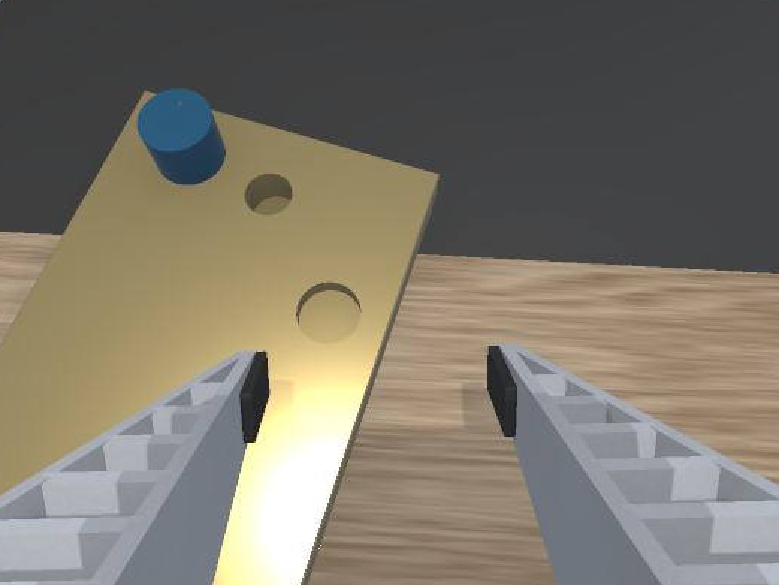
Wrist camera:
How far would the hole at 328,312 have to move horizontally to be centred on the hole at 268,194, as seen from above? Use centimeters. 4.3
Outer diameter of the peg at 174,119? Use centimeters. 2.2
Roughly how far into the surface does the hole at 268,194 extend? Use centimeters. 1.5
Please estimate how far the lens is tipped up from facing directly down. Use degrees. 20
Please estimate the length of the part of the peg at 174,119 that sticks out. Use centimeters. 1.9
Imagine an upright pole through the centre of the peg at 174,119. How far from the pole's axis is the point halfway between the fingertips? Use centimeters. 9.9
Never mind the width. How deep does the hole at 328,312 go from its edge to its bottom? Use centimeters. 0.7
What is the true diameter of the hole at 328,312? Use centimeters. 1.8
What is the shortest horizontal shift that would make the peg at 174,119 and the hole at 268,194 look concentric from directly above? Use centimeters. 2.9
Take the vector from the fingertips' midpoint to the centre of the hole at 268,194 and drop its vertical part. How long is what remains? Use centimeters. 7.4
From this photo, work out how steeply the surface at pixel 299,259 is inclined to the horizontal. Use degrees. 0
